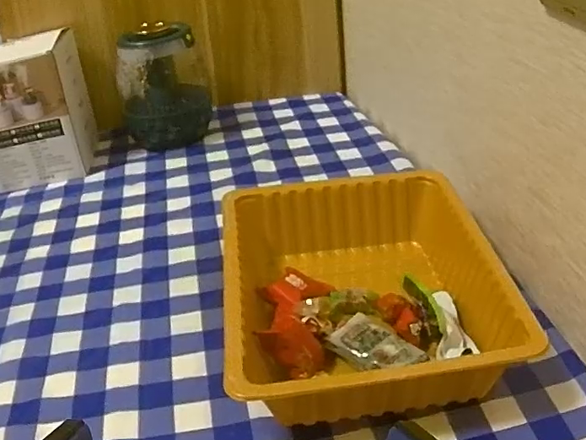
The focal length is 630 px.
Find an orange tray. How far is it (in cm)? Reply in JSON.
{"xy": [364, 199], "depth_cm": 58.4}
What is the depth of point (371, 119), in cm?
86.9
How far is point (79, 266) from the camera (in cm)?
64.1
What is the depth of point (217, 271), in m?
0.603
